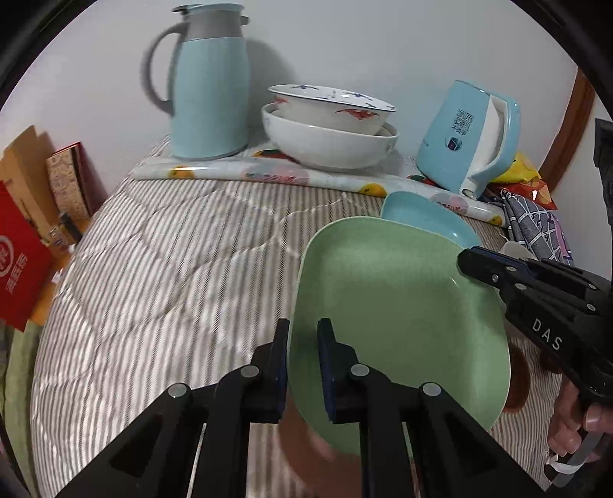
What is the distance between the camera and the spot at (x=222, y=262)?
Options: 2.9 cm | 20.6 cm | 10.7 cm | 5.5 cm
20.6 cm
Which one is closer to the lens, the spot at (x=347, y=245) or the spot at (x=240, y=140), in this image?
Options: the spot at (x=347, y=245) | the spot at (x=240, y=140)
the spot at (x=347, y=245)
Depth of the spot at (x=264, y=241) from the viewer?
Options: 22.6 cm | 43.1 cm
22.6 cm
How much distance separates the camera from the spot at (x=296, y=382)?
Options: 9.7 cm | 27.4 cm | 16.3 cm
9.7 cm
